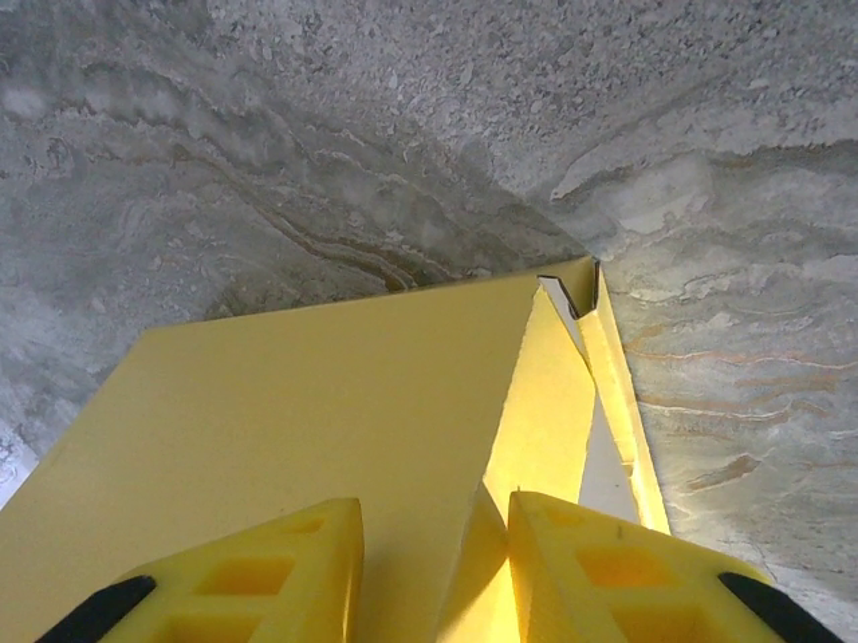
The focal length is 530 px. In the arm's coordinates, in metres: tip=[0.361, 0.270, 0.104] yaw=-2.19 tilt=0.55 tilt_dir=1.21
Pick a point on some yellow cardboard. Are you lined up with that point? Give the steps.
Yellow cardboard: at (431, 402)
Spot straight below the gripper: (436, 520)
Error right in the image ≈ -0.014 m
Error up in the image ≈ 0.005 m
Image right, in the arm's axes = (cos(yaw), sin(yaw)) = (cos(-2.19), sin(-2.19)) = (-0.580, -0.814)
Image up, in the arm's axes = (-sin(yaw), cos(yaw)) = (0.814, -0.580)
Move = error right × image right + error up × image up = -0.014 × (-0.580, -0.814) + 0.005 × (0.814, -0.580) = (0.012, 0.008) m
New position = tip + move = (0.361, 0.270) + (0.012, 0.008) = (0.373, 0.278) m
Length of the move = √(0.012² + 0.008²) = 0.014 m
Lined up (within 0.02 m)? 0.014 < 0.02, so yes
